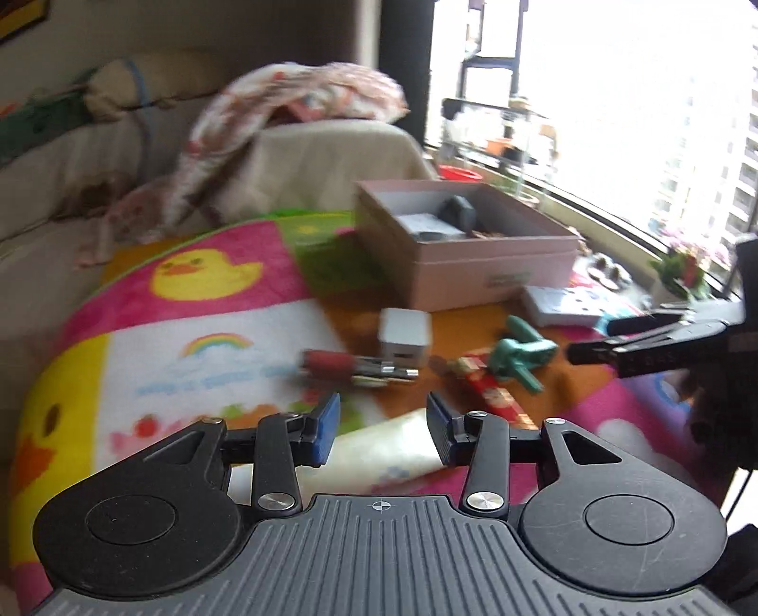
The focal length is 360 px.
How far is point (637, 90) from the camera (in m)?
1.518
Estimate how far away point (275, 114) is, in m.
0.477
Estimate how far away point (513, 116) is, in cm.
207.7
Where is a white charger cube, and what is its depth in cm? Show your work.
Pixel: (403, 330)
Opposite edges: (378, 335), (431, 340)
Span in pixels = √((431 - 378)² + (340 - 335)²) = 53 px
Actual span ≈ 3.8 cm
Depth = focal length · actual span / span in pixels = 360 · 3.8 / 53 = 25.8 cm
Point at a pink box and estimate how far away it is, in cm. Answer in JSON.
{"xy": [456, 272], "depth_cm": 29.8}
